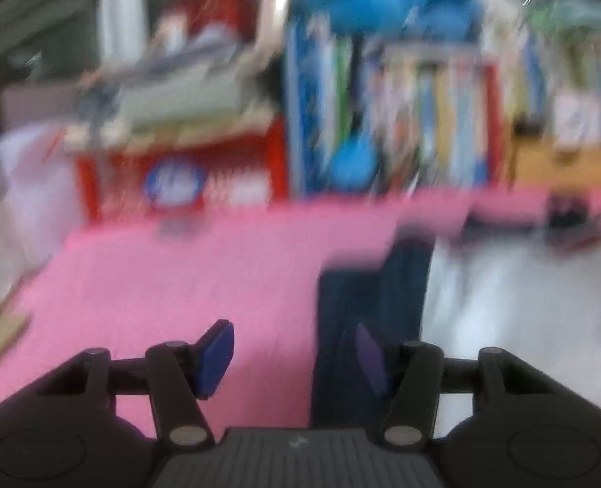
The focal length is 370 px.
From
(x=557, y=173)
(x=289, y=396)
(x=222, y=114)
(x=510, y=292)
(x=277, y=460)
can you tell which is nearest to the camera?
(x=277, y=460)

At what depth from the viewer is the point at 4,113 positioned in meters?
0.388

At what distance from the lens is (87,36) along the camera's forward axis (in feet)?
1.863

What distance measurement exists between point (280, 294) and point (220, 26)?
368 millimetres

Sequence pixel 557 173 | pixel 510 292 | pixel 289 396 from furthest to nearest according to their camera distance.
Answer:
pixel 557 173 > pixel 510 292 > pixel 289 396

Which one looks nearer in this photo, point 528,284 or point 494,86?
point 528,284

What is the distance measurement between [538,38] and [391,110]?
344 mm

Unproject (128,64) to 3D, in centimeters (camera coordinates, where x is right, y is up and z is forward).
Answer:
(-25.4, 26.5, 45.3)

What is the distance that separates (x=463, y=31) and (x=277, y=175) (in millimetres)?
393

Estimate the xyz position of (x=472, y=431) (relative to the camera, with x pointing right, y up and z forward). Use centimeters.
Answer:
(3.2, -3.5, 5.6)

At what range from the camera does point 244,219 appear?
501mm

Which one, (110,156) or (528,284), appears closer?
(528,284)

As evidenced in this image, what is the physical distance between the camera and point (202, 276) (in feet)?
1.196

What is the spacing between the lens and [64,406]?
0.200 feet

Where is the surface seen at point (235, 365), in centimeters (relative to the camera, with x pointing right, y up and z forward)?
(-4.4, -8.3, 23.9)

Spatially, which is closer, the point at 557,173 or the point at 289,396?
the point at 289,396

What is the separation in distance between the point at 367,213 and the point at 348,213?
2.5 cm

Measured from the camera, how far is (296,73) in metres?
0.490

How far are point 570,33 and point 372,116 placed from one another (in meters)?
0.466

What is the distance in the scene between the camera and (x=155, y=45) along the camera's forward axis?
1.492 ft

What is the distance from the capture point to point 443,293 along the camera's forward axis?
261mm

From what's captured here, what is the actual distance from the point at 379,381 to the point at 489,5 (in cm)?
68.0

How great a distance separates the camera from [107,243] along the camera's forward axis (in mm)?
475
